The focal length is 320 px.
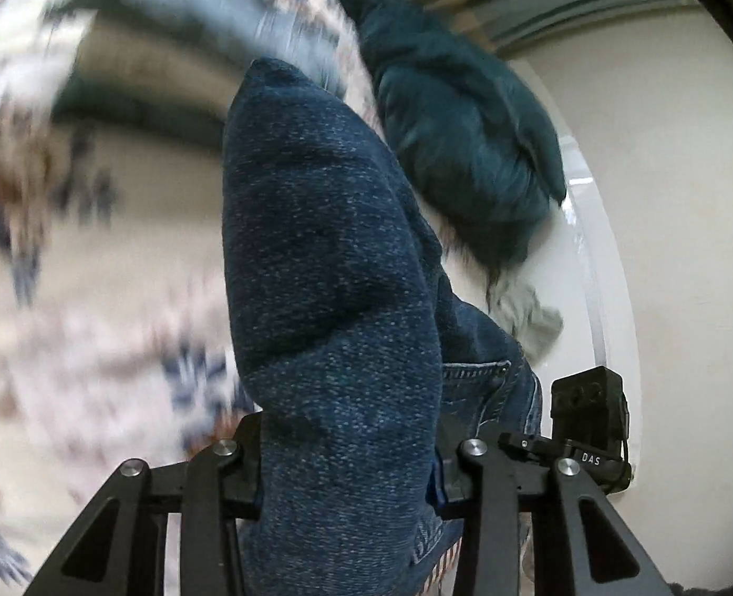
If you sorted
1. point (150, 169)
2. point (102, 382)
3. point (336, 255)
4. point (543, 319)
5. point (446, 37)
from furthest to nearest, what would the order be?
point (543, 319), point (446, 37), point (150, 169), point (102, 382), point (336, 255)

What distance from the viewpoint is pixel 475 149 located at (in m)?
0.59

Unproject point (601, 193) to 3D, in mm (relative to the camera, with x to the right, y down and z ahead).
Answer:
(870, -382, 906)

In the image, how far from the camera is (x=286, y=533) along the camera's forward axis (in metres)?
0.07

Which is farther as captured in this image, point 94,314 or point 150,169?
point 150,169

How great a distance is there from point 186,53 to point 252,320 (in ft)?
0.90

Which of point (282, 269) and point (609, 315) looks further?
point (609, 315)

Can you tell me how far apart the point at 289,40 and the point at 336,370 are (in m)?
0.34

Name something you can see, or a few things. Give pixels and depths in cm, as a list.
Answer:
- dark teal fluffy garment [461, 133]: 57.2 cm
- dark blue denim pants [330, 286]: 7.7 cm

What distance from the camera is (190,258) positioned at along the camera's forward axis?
27.6cm

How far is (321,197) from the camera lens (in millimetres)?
78

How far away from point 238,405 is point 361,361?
10.08 inches

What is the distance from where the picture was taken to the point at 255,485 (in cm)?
7.0

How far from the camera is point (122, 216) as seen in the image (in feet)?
0.74

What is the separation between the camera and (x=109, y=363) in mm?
196

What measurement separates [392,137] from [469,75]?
0.848 feet

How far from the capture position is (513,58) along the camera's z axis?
118.2 centimetres

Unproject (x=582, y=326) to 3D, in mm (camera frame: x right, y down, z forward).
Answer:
(723, 93, 895)
